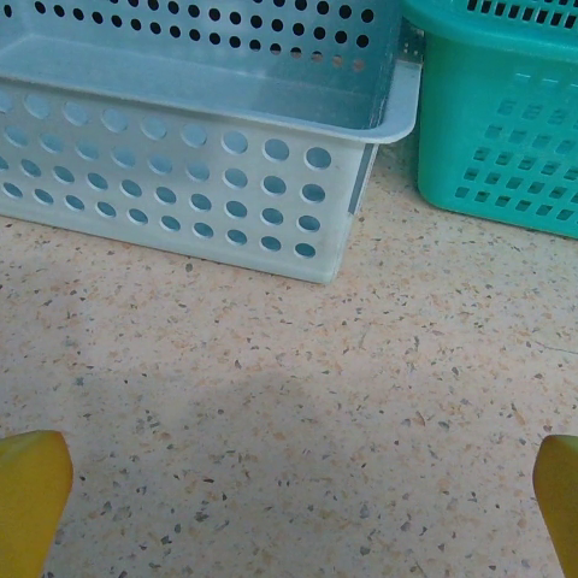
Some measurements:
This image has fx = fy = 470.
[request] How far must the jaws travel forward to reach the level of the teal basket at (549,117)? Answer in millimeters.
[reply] 135
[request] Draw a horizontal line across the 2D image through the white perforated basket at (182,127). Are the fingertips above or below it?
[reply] below
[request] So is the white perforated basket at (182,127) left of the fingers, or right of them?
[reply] left
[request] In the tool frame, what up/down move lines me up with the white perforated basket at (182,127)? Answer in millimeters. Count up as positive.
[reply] 49
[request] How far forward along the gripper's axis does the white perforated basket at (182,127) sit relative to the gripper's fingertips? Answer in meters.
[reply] 0.100
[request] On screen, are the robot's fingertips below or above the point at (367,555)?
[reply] above
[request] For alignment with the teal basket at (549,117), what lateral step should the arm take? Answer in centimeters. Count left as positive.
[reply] -10.1
